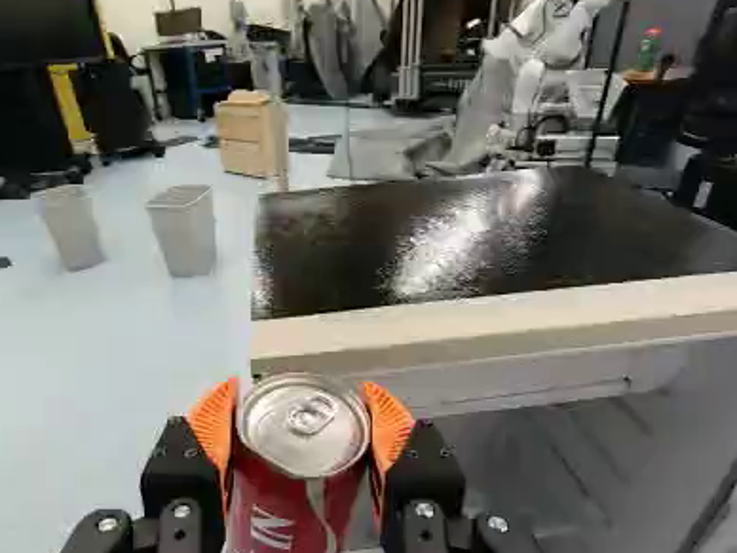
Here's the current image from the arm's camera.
**Question:** Quick one: the spot at (304, 4) nearer the lens than the spot at (90, 78)?
**Answer:** Nope

**Question:** Compare the depth of the spot at (587, 154) and the spot at (54, 403); which is closer to the camera?
**Answer:** The spot at (54, 403)

**Question:** Taking the spot at (622, 377) as the reference, how far behind it is the spot at (350, 54) in depth?
**Answer:** 7.28 m

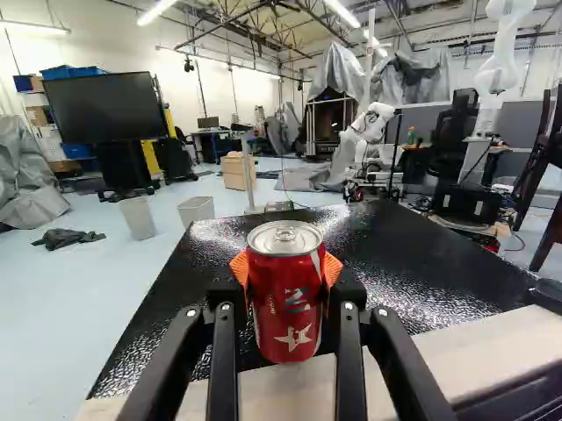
**Question:** Quick one: the spot at (206, 141) nearer the lens than the spot at (163, 276)?
**Answer:** Nope

**Question:** Compare the depth of the spot at (201, 167) and the spot at (482, 203); which is closer to the camera?
**Answer:** The spot at (482, 203)

**Question:** Taking the spot at (104, 408) as the reference, how far behind it is the spot at (148, 226) in depth?
**Answer:** 1.98 m

